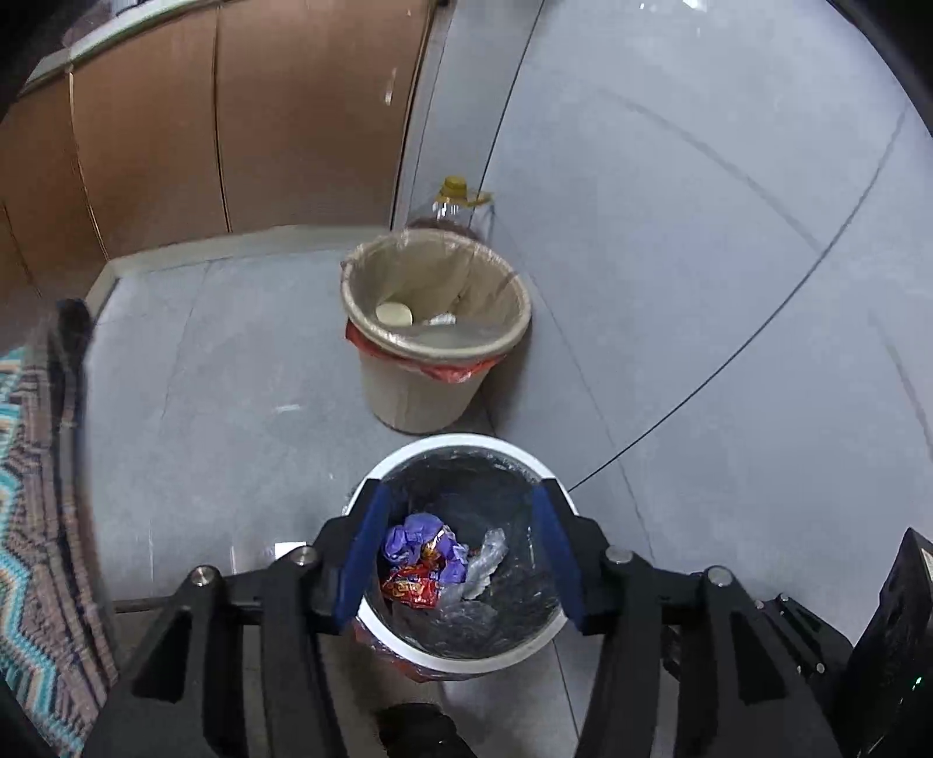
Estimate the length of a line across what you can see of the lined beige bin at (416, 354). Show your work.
Real size ≈ 25.2 cm
Edge pixels: (357, 346), (529, 302)
Size in the image = √((529 − 357)² + (346 − 302)²) = 178 px
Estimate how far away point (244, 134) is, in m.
0.53
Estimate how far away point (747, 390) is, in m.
0.21
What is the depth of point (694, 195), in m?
0.23
